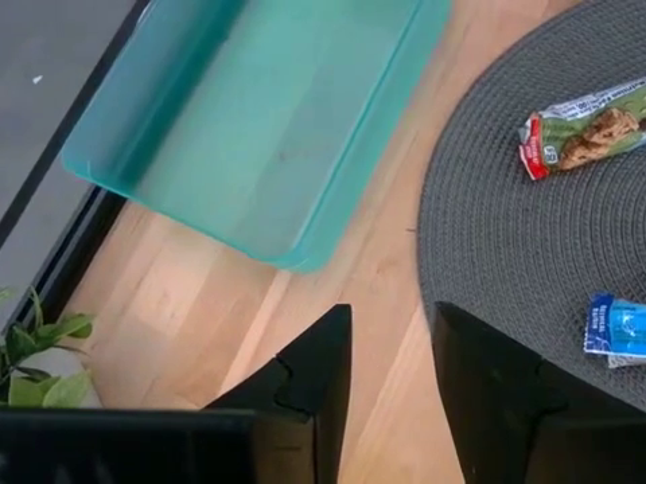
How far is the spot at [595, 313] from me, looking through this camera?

about 222 millimeters

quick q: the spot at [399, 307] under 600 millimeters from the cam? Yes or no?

yes

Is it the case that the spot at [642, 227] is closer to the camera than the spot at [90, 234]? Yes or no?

yes

